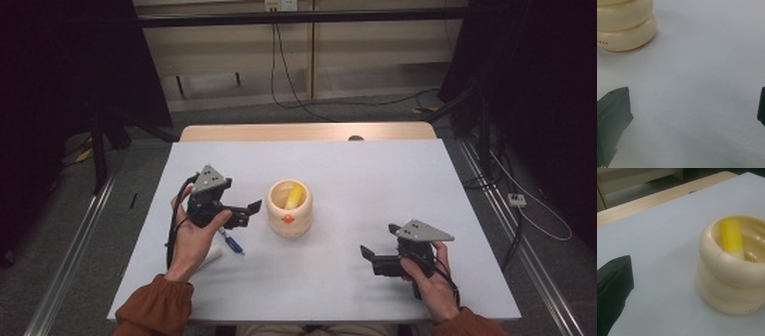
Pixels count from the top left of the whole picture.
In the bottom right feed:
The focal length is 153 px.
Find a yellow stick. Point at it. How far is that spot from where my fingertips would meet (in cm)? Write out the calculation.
Where the fingertips would meet: at (698, 262), depth ≈ 11.4 cm
Yellow stick: at (731, 237), depth ≈ 19.6 cm
Ahead = object depth - fingertip depth = 19.6 - 11.4 = 8.2 cm
Right of the fingertips ≈ 4.9 cm
Down from the fingertips ≈ -2.6 cm
Straight-line distance = √(ahead² + right² + down²) = √(8.2² + 4.9² + (-2.6)²) = 9.9 cm
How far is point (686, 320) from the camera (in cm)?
19.6
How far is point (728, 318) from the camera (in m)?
0.198
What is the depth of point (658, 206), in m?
0.388
